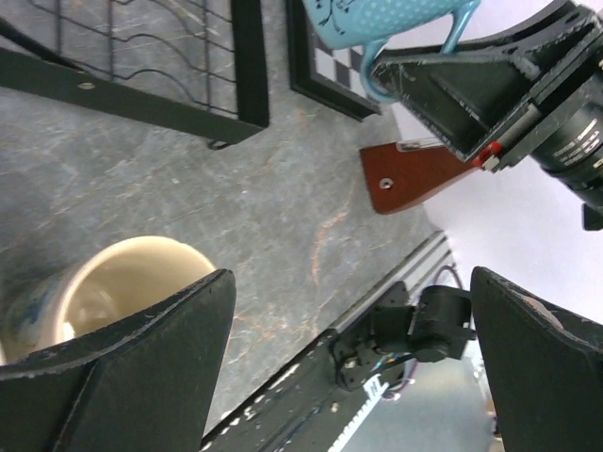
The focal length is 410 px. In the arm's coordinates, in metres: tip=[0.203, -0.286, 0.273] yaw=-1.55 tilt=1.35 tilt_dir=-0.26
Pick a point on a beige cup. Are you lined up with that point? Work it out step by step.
Beige cup: pixel (145, 267)
Where the gripper would land if it went straight down: (83, 324)
Offset right in the picture ≈ -0.004 m
Offset up in the picture ≈ 0.028 m
Picture right, in the arm's axes = (cos(yaw), sin(yaw)) = (cos(-1.55), sin(-1.55)) = (0.021, -1.000)
Picture up, in the arm's axes = (-sin(yaw), cos(yaw)) = (1.000, 0.021)
Move = offset right · picture right + offset up · picture up = -0.004 · (0.021, -1.000) + 0.028 · (1.000, 0.021) = (0.028, 0.005) m
Target = tip + move = (0.203, -0.286) + (0.028, 0.005) = (0.231, -0.281) m
Distance to move = √(0.028² + 0.005²) = 0.028 m
Lined up (within 0.02 m)? 0.028 ≥ 0.02, so no
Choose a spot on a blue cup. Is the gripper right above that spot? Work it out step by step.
Blue cup: pixel (353, 23)
Where the gripper would land if it went straight down: (83, 324)
Offset right in the picture ≈ 0.024 m
Offset up in the picture ≈ 0.151 m
Picture right, in the arm's axes = (cos(yaw), sin(yaw)) = (cos(-1.55), sin(-1.55)) = (0.021, -1.000)
Picture up, in the arm's axes = (-sin(yaw), cos(yaw)) = (1.000, 0.021)
Move = offset right · picture right + offset up · picture up = 0.024 · (0.021, -1.000) + 0.151 · (1.000, 0.021) = (0.152, -0.021) m
Target = tip + move = (0.203, -0.286) + (0.152, -0.021) = (0.355, -0.307) m
Distance to move = √(0.152² + (-0.021)²) = 0.153 m
Lined up (within 0.02 m)? 0.153 ≥ 0.02, so no
